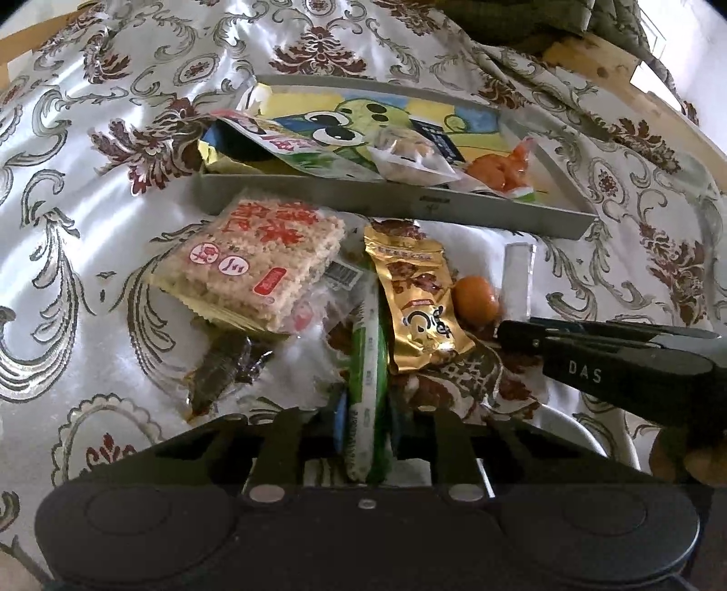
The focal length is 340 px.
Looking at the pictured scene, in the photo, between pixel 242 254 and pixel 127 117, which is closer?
pixel 242 254

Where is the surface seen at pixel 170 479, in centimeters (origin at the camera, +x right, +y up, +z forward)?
(-4.2, -3.5, 5.7)

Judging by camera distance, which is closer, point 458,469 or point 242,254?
point 458,469

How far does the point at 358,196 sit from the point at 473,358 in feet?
0.432

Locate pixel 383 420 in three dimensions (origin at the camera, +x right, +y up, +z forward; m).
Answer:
(0.006, -0.043, 0.134)

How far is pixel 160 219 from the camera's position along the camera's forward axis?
186 millimetres

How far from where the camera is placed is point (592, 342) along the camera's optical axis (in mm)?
123

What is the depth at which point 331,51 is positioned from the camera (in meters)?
0.420

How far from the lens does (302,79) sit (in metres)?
0.352

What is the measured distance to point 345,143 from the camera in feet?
1.018

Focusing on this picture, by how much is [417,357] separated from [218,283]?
0.349 feet

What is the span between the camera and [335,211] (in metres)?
0.231

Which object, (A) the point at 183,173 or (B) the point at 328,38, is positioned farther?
(B) the point at 328,38

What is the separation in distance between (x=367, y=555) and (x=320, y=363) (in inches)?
5.01

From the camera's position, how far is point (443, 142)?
33.5cm

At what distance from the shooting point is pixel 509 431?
84 mm

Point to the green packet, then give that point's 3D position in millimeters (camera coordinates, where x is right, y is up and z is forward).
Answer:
(369, 373), at (1, -25, 144)

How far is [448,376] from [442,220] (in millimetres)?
130
